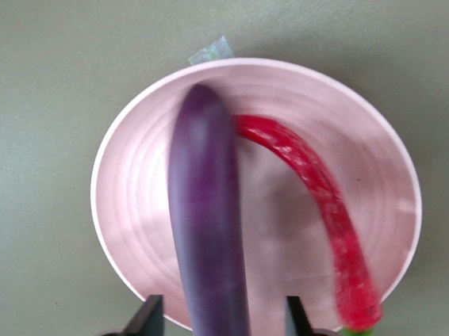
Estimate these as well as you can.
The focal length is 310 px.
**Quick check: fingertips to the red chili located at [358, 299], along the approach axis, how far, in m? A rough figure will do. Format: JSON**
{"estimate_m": 0.01}

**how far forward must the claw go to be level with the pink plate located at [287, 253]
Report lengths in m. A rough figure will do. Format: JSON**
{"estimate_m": 0.05}

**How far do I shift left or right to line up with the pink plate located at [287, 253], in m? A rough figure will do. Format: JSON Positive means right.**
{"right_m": 0.04}

